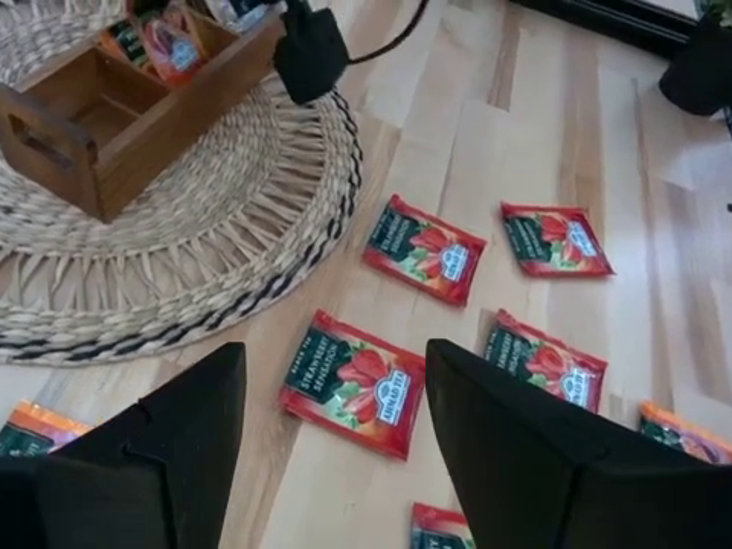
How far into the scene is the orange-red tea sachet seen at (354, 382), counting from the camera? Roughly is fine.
280mm
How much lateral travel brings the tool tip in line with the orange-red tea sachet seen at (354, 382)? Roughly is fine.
Right 24mm
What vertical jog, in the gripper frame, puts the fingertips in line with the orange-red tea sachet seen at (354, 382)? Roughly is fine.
Down 95mm
